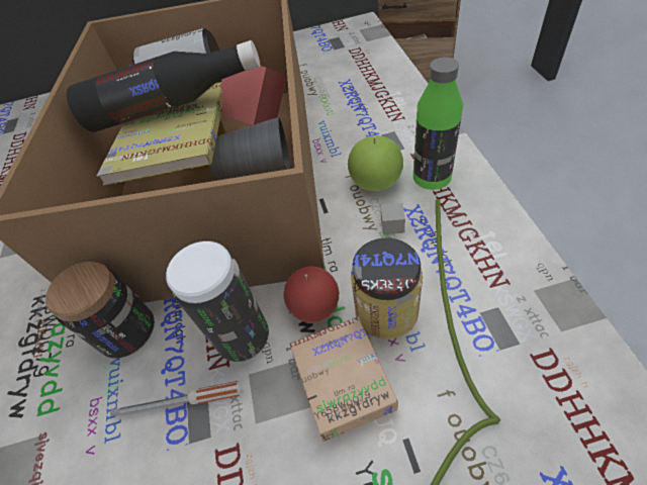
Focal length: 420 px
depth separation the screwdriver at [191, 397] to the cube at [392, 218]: 0.090m
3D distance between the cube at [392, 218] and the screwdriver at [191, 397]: 0.299m
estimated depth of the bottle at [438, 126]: 0.490m
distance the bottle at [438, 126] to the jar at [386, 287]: 0.221m
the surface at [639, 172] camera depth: 1.665m
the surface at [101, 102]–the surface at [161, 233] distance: 0.206m
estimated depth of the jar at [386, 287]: 0.378m
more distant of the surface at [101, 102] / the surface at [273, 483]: the surface at [101, 102]
